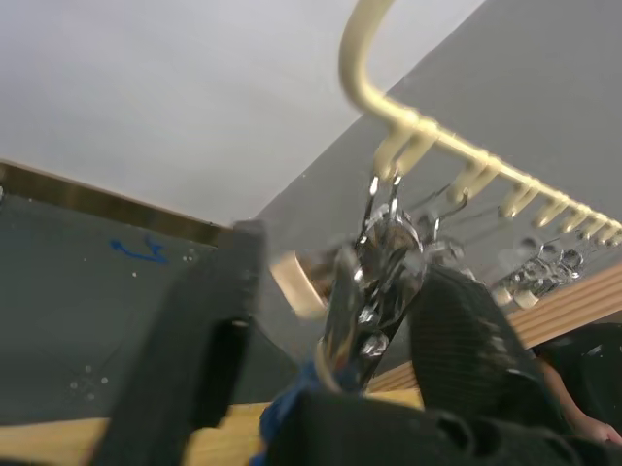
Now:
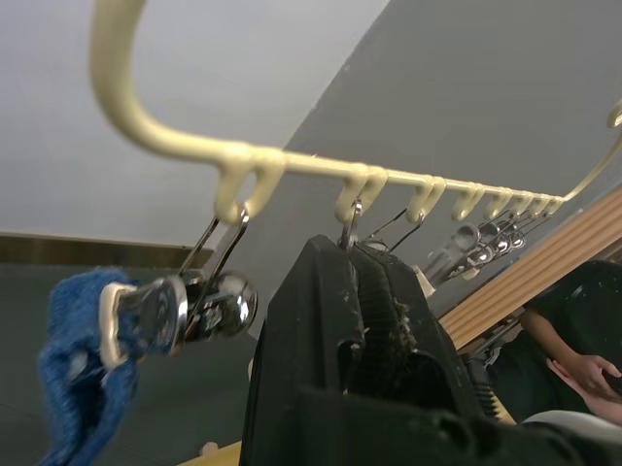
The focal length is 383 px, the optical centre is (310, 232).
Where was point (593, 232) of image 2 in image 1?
out of view
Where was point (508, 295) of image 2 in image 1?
[531, 329]
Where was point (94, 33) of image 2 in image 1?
moved
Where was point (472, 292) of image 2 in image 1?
hidden
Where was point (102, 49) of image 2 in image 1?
moved
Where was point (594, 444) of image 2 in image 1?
on the gripper
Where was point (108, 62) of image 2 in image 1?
moved
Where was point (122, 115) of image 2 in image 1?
moved
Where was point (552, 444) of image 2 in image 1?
on the gripper
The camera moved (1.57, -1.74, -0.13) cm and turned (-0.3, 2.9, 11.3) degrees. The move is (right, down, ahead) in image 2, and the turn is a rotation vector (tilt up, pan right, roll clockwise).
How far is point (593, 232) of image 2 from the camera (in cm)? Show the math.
Match in image 1: out of view, so can't triangulate
Depth ~ 41.4 cm
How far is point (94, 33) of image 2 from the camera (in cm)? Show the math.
Match in image 1: it moved, so can't triangulate
Depth ~ 8.0 cm
